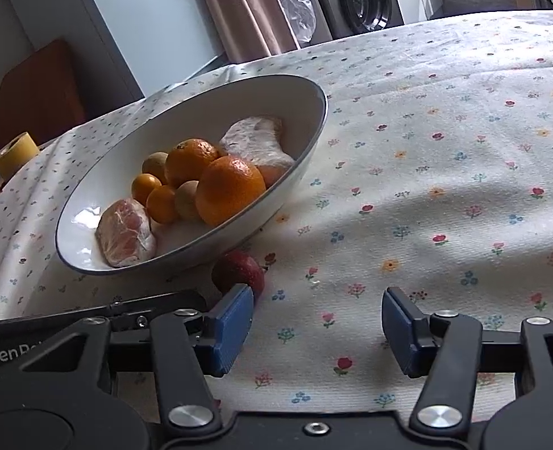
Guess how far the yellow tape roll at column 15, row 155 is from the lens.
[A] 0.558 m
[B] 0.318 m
[A]
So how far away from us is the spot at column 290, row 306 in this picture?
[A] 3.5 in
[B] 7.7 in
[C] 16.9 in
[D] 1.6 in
[B]
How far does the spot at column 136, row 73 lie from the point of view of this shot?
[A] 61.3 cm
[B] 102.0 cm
[B]
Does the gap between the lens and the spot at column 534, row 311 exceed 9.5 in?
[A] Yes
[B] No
[B]
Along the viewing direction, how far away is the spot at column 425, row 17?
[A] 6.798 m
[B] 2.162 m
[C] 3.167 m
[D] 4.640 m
[B]
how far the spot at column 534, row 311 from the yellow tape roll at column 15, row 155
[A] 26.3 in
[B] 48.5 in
[A]
